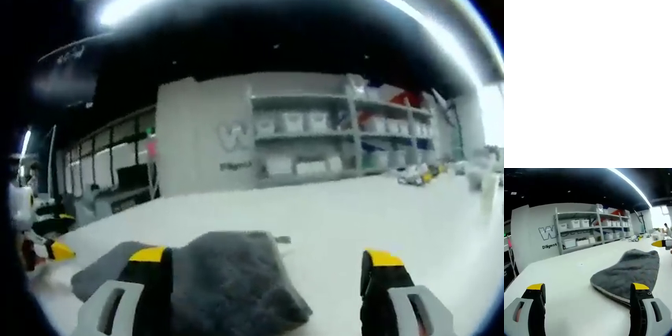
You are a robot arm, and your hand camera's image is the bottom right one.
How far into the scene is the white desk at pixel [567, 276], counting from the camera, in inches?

12.7 in or so.

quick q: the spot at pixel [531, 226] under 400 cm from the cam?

Yes.

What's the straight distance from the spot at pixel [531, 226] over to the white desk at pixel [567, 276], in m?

Estimated: 2.595 m.

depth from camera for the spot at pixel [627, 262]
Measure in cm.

About 27.6 cm from the camera.

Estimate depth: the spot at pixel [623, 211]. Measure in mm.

4446 mm, roughly.

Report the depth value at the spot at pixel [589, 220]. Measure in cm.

I'd say 305.3 cm.

